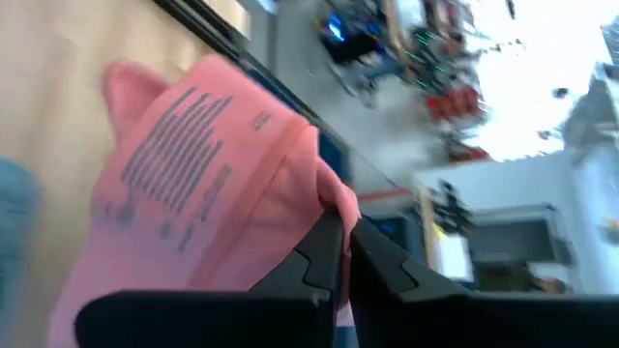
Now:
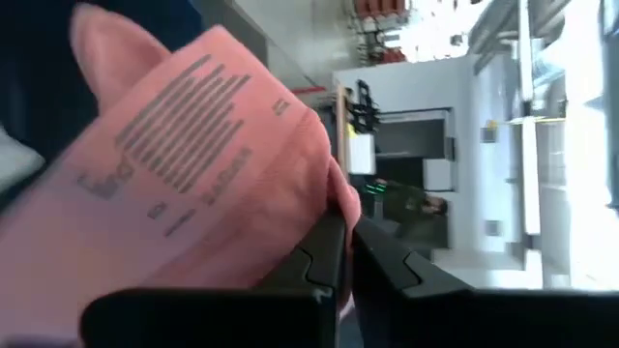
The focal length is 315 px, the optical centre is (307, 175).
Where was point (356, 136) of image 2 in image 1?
[446, 238]
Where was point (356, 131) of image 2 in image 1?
[445, 233]
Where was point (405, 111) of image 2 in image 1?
[497, 209]
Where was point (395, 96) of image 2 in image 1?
[486, 195]
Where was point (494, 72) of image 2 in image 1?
[601, 166]
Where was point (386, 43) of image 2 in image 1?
[466, 143]
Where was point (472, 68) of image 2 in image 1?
[571, 162]
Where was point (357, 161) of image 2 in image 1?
[449, 264]
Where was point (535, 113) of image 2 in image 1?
out of view
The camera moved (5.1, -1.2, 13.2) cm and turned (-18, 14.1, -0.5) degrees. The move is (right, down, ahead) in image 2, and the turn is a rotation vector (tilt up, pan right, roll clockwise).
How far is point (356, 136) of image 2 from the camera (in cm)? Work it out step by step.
Match in image 1: (446, 238)
Lens distortion: small
Corrected for the turn = (446, 238) rotated by (18, -14.1, 0.5) degrees = (359, 137)
Shift in x = 359 - 356 = 3 px, too small to triangulate
Depth: about 262.1 cm
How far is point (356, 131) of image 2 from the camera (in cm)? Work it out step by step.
Match in image 1: (445, 233)
Lens distortion: small
Corrected for the turn = (445, 233) rotated by (18, -14.1, 0.5) degrees = (359, 133)
Shift in x = 359 - 356 = 3 px, too small to triangulate
Depth: about 267.3 cm
